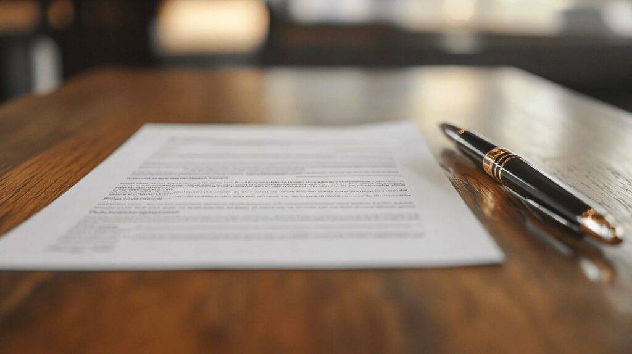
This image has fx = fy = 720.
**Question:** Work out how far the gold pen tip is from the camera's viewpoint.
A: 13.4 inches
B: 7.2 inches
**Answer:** A

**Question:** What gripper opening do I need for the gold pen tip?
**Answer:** 0.5 inches

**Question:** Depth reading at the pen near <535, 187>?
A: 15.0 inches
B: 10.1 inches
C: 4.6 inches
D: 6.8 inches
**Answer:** A

